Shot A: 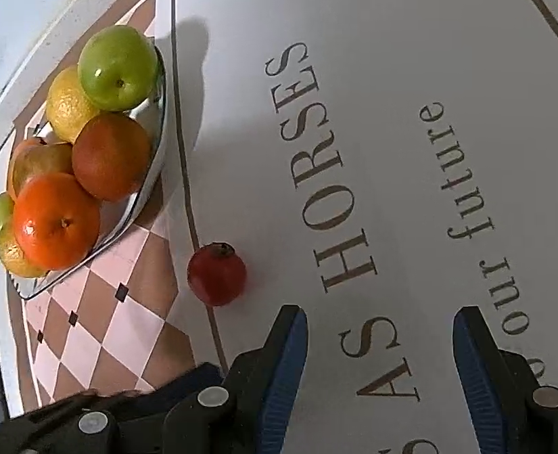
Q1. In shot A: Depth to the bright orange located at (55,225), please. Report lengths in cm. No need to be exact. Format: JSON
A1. {"estimate_cm": 23}

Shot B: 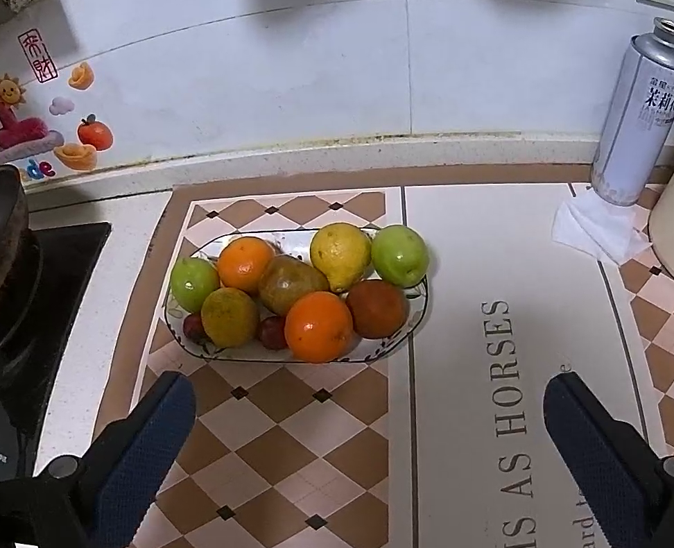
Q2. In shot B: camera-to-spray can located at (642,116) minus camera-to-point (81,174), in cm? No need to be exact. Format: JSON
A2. {"estimate_cm": -23}

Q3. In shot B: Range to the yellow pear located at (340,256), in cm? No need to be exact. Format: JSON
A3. {"estimate_cm": 41}

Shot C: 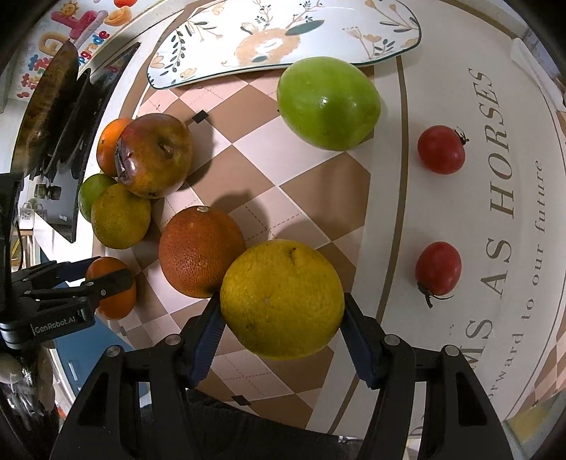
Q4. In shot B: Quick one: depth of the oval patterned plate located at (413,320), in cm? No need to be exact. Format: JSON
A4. {"estimate_cm": 40}

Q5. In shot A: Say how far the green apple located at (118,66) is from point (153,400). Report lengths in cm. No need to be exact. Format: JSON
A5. {"estimate_cm": 18}

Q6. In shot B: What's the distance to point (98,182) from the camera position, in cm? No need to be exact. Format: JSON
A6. {"estimate_cm": 59}

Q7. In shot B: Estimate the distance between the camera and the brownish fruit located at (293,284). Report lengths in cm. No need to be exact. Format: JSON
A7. {"estimate_cm": 39}

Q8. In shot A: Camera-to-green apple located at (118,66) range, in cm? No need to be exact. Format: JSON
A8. {"estimate_cm": 23}

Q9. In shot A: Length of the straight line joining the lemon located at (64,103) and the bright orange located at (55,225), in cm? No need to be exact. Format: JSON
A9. {"estimate_cm": 9}

